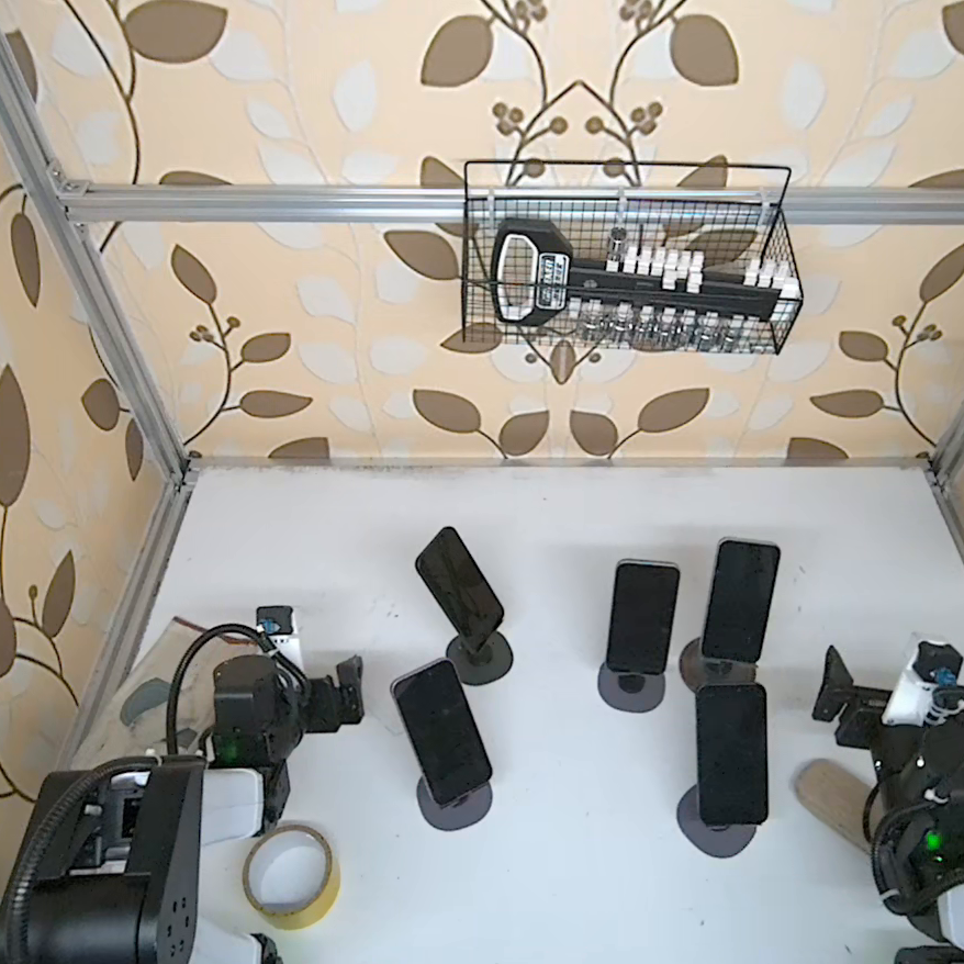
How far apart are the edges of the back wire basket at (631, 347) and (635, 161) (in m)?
0.217
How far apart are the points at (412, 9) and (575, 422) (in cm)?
57.0
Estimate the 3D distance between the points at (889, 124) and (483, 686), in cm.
78.1
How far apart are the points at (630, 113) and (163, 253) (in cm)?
58.8
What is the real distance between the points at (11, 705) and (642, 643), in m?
0.701
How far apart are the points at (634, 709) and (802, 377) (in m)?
0.533
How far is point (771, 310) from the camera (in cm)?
86.0
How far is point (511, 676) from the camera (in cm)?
100.7
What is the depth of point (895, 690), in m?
0.759
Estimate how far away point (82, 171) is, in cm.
92.2
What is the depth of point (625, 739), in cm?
95.6
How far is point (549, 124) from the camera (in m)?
0.877
